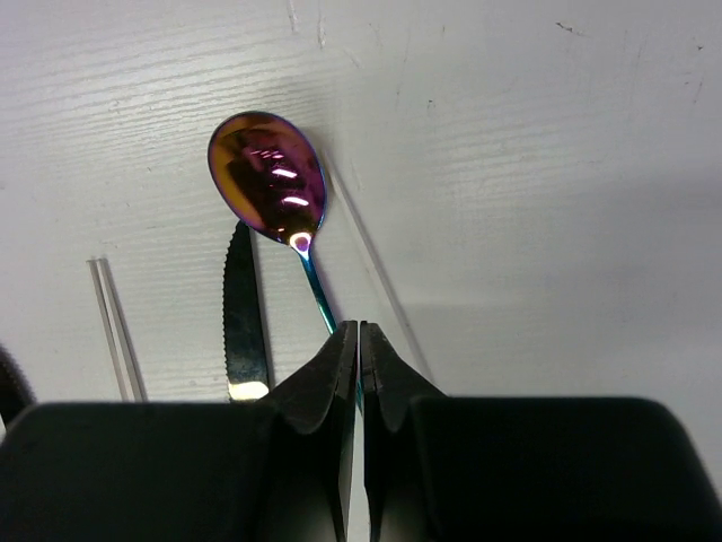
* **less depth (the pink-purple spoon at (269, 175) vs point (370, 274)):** pink-purple spoon at (269, 175)
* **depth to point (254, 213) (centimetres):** 15.9
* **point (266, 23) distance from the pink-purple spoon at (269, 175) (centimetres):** 6.1
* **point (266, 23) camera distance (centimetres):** 16.5
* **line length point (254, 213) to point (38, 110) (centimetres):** 10.6
